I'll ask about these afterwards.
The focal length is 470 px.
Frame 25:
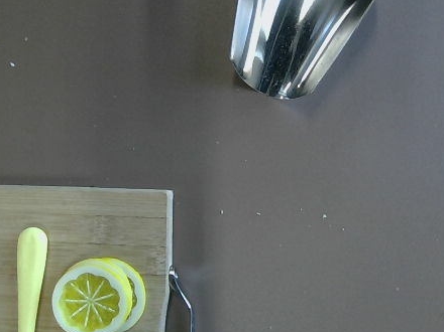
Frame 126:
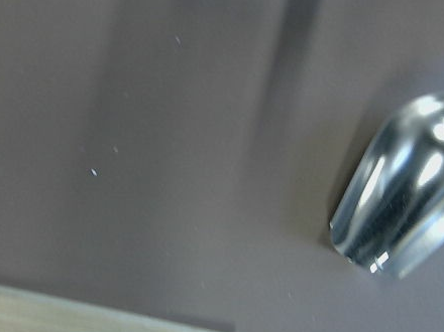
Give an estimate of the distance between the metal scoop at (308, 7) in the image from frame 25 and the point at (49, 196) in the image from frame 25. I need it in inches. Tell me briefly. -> About 9.6in.
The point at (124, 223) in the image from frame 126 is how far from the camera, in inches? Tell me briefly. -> Looks like 14.0in.
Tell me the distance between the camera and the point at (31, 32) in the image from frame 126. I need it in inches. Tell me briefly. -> Roughly 13.9in.
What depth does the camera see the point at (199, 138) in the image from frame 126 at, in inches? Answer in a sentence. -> Its depth is about 14.0in.
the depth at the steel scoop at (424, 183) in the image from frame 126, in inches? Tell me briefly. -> Roughly 13.2in from the viewpoint.
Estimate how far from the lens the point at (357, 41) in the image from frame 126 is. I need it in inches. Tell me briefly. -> 14.2in.
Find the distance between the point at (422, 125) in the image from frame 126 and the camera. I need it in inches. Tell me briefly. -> 12.9in from the camera.
